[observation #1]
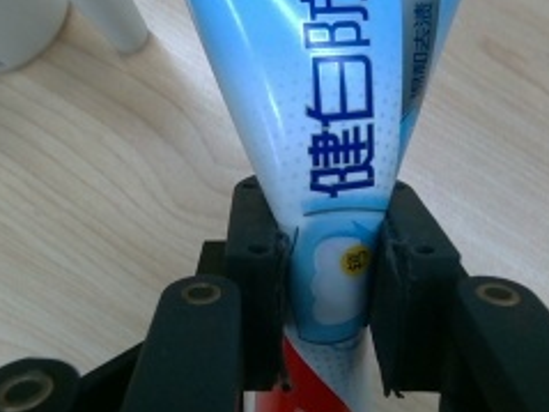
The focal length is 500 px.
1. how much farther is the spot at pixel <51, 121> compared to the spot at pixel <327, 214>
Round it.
5 in
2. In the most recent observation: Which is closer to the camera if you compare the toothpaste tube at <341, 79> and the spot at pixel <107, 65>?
the toothpaste tube at <341, 79>
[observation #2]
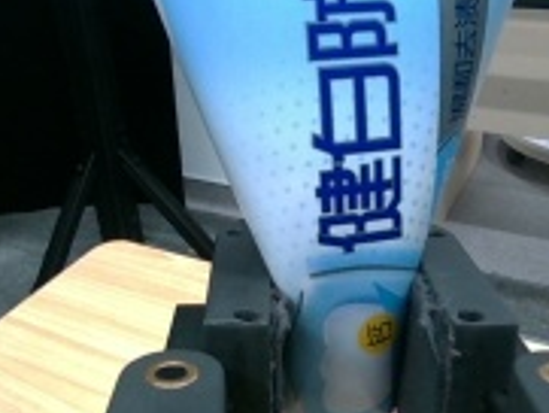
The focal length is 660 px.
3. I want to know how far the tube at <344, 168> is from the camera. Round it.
3 in
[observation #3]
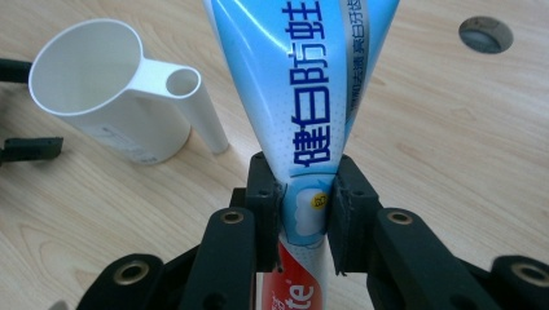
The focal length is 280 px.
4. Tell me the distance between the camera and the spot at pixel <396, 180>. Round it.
9 in
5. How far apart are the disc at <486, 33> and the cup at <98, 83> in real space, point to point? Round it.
14 in
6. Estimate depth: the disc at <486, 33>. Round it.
11 in
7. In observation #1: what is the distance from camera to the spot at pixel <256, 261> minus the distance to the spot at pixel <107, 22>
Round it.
-4 in
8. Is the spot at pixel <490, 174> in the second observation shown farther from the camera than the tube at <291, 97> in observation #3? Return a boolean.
true
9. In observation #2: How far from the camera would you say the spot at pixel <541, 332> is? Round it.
54 in
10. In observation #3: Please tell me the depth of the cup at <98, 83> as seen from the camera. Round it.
9 in
